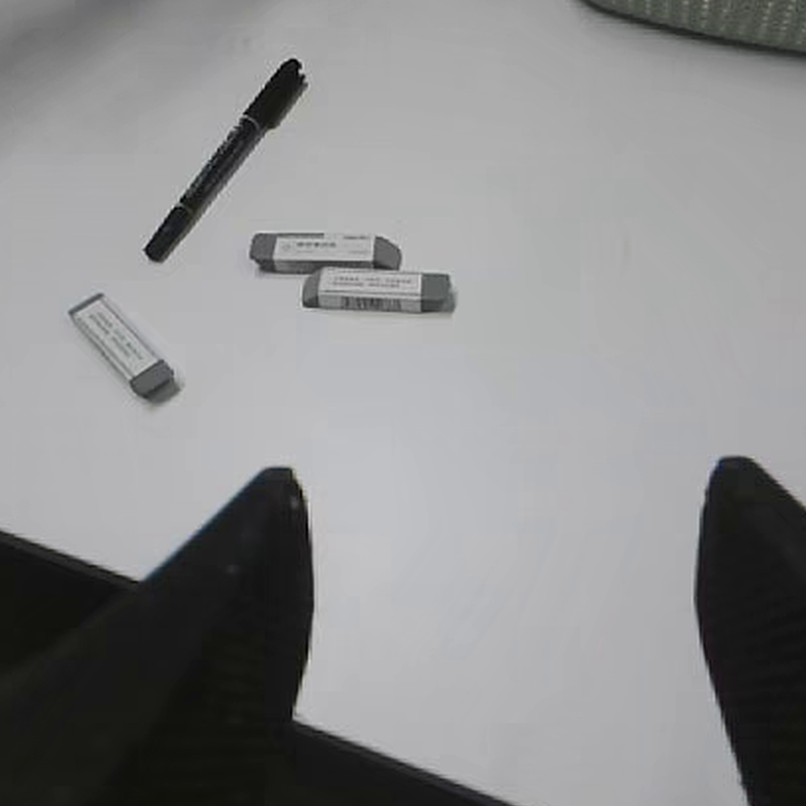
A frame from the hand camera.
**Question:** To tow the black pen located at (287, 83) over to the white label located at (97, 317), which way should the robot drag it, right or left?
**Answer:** left

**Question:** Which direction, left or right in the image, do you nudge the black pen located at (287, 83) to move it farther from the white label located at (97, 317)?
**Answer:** right

